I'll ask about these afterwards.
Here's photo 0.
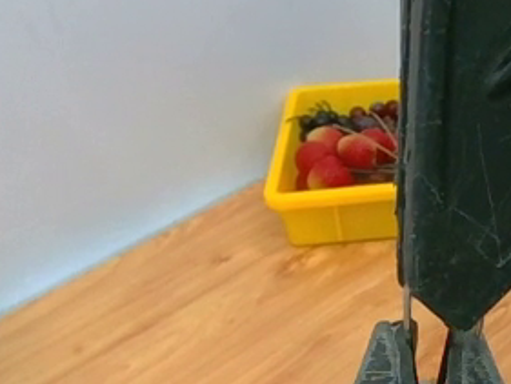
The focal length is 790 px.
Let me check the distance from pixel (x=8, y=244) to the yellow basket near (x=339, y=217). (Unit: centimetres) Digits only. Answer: 29.7
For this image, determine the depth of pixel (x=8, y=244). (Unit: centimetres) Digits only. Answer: 76.9
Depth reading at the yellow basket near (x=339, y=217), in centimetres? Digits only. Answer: 71.4
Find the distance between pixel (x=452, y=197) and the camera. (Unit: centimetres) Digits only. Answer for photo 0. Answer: 10.8
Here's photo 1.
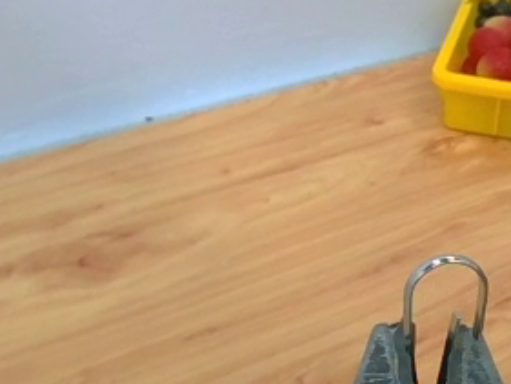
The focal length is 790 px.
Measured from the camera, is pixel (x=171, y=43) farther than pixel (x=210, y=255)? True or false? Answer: true
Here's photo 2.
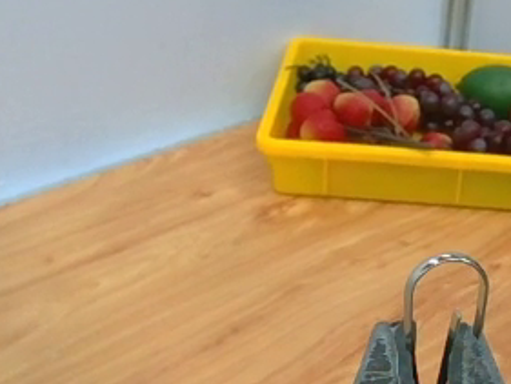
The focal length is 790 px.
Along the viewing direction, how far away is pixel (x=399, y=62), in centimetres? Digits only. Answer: 89.6
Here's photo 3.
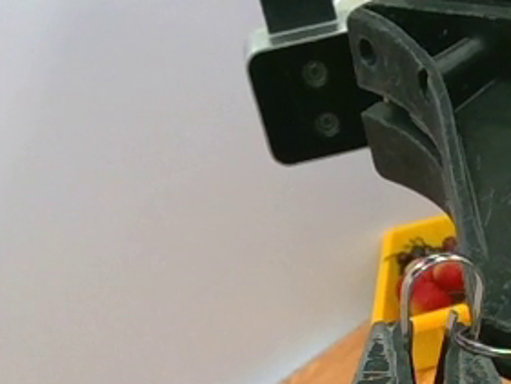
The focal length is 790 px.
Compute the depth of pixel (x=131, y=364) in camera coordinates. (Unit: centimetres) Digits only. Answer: 78.5
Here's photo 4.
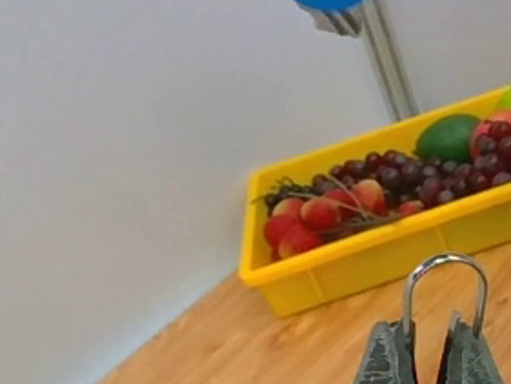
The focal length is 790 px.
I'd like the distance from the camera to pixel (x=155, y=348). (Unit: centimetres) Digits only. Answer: 81.1
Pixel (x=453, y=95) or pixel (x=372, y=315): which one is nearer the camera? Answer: pixel (x=372, y=315)
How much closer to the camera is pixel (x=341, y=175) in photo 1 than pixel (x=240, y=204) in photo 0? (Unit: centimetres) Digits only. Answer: 16.5
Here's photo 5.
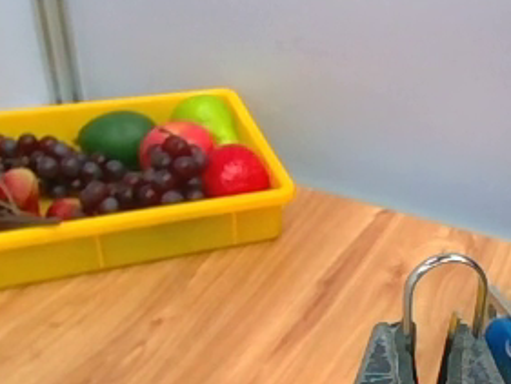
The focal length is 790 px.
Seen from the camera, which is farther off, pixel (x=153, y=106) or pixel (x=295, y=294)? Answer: pixel (x=153, y=106)
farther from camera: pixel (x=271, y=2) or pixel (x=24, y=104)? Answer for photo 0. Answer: pixel (x=271, y=2)
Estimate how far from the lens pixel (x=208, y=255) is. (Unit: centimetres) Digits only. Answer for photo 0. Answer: 76.9
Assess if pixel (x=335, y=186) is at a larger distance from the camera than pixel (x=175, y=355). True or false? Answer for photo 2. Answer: true
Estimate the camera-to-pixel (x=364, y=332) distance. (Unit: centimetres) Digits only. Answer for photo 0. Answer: 62.5
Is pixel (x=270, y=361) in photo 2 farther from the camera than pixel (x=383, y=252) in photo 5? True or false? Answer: false
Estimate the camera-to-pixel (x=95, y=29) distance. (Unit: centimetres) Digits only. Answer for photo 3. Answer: 76.1
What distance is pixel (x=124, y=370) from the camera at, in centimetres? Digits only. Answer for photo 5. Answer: 66.9
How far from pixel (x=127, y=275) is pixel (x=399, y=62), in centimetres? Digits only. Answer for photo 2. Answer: 41.0
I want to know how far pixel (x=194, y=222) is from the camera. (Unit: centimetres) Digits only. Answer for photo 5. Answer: 77.0
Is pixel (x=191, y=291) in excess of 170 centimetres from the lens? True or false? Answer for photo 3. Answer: false
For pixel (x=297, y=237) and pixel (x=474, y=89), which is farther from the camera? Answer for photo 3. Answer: pixel (x=297, y=237)
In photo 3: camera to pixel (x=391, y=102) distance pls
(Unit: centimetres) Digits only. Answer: 22.3
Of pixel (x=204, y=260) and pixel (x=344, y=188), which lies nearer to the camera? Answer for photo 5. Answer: pixel (x=204, y=260)
